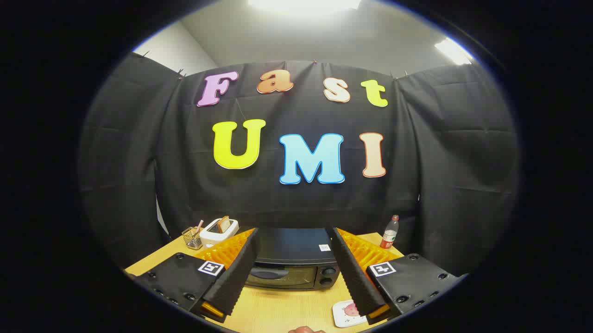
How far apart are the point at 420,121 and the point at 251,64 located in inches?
49.33

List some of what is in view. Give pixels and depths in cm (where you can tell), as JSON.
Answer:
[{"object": "red cap", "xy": [395, 218], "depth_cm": 51.1}, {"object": "wooden table", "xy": [278, 310]}, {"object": "small white plate", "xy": [345, 315]}, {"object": "white toaster", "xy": [218, 232], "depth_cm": 48.2}, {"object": "black toaster oven", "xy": [292, 261], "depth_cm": 30.5}, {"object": "wire basket", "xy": [191, 238]}]

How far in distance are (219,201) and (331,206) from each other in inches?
24.14

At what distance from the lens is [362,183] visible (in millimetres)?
787

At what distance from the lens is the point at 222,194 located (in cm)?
71.6

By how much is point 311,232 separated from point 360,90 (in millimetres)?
988

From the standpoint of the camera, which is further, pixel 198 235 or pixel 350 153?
pixel 350 153

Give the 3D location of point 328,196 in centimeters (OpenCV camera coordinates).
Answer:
(14.8, 16.6, 77.0)

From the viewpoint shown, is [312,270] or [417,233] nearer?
[312,270]

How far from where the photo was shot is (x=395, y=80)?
2.638 feet

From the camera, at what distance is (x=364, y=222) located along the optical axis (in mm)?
782

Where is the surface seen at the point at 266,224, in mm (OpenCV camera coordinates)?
(-185, 341, 734)

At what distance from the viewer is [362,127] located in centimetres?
79.7

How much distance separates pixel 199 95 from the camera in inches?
28.02

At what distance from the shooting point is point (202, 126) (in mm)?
717

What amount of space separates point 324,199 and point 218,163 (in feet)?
2.000

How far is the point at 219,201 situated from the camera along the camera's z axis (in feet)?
2.337
